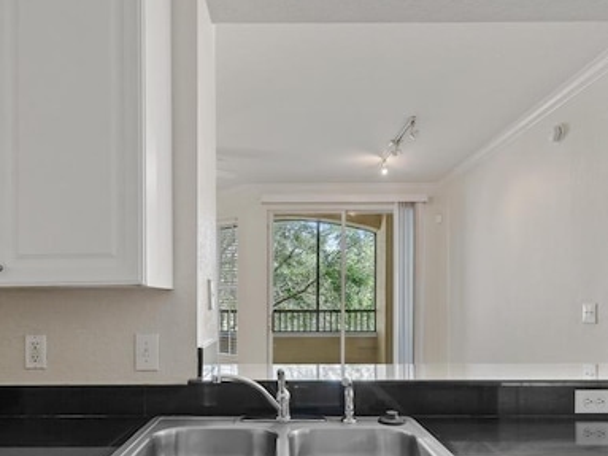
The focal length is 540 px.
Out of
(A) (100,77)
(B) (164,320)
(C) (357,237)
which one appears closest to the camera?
(A) (100,77)

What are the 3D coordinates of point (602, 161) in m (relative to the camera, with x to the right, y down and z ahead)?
(1.64, -0.36, 3.21)

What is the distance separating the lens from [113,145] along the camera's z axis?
1425 mm

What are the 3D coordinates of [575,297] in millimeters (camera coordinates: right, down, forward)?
(1612, 429, 3387)

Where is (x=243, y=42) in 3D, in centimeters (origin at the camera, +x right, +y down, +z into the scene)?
(-31, -92, 276)

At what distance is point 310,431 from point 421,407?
0.42 meters

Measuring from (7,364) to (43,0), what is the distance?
113 cm

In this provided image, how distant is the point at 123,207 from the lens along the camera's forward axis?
1415 millimetres

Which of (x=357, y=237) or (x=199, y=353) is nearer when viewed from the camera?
(x=199, y=353)

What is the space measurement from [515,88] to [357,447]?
2.65m

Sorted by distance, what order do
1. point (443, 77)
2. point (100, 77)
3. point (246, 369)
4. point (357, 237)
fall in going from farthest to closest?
1. point (357, 237)
2. point (443, 77)
3. point (246, 369)
4. point (100, 77)

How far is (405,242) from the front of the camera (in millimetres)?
6384

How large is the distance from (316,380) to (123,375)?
25.5 inches

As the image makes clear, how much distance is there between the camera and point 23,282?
1380 mm

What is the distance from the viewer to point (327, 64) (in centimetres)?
308

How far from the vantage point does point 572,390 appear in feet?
6.16

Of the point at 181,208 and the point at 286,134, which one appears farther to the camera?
the point at 286,134

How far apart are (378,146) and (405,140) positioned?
0.87ft

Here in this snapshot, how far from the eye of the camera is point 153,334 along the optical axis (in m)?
1.72

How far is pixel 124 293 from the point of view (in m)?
1.73

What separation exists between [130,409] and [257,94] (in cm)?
229

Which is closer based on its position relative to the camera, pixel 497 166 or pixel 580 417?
pixel 580 417

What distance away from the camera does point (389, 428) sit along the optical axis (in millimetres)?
1637
